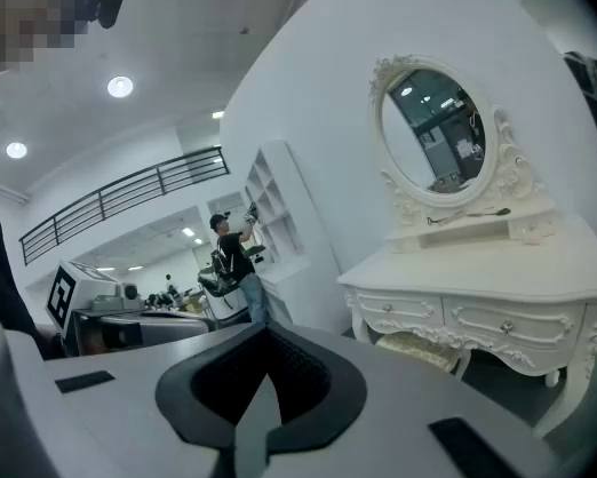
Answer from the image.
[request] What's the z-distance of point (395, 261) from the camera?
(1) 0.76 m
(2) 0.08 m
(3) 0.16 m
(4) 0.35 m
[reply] 1
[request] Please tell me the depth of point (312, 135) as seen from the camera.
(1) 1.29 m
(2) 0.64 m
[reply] 1
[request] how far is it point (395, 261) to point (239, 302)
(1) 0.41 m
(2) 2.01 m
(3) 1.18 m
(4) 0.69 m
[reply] 2
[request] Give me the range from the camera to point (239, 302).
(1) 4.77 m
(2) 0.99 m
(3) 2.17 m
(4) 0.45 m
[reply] 3
